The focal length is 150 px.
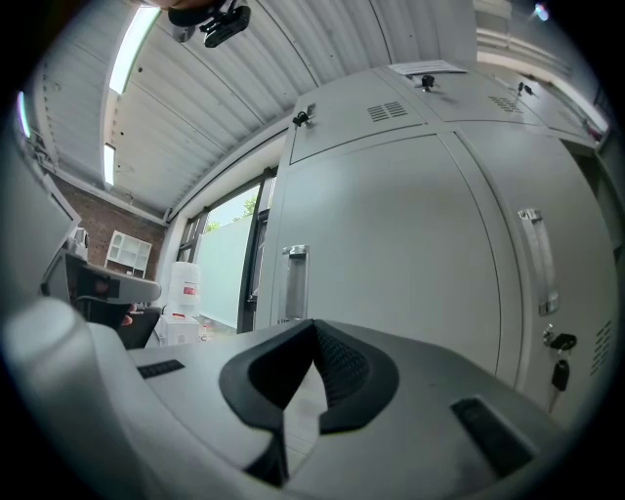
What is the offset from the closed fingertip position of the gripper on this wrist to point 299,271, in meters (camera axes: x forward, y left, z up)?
(0.079, 0.011, 0.020)

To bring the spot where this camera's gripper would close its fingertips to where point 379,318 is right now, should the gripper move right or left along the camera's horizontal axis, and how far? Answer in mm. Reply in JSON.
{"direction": "right", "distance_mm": 71}

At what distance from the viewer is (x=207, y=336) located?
1.462 meters

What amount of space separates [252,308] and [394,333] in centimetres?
127.0

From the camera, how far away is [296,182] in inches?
9.59

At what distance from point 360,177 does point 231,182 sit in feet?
7.337

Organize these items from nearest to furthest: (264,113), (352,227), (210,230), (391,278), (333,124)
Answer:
1. (391,278)
2. (352,227)
3. (333,124)
4. (264,113)
5. (210,230)

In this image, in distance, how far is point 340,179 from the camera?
0.659ft

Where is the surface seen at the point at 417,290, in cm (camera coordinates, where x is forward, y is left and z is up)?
(11.9, -9.8, -4.2)

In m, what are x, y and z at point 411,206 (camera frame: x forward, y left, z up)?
(0.143, -0.109, 0.044)

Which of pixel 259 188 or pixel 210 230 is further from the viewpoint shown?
pixel 210 230

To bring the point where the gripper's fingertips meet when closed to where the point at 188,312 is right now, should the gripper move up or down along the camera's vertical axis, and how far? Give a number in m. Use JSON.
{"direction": "down", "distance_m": 0.507}

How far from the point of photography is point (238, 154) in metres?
1.537

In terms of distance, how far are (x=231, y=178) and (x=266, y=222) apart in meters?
1.022

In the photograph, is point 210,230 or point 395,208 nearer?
point 395,208

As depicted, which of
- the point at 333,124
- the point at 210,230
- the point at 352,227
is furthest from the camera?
the point at 210,230

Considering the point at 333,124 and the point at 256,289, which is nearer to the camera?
the point at 333,124

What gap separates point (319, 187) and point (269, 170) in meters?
1.756

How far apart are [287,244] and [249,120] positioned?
6.350 feet

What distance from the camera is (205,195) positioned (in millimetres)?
2102

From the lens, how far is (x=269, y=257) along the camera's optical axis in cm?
21.8

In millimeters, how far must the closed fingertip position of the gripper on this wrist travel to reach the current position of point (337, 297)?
58

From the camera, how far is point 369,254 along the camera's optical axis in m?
0.151

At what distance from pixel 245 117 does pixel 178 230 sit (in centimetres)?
281.2

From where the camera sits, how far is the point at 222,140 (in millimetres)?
1498

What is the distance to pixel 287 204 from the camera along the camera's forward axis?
9.27 inches

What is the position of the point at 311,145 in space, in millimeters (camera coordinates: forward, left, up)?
(261, 5, 200)
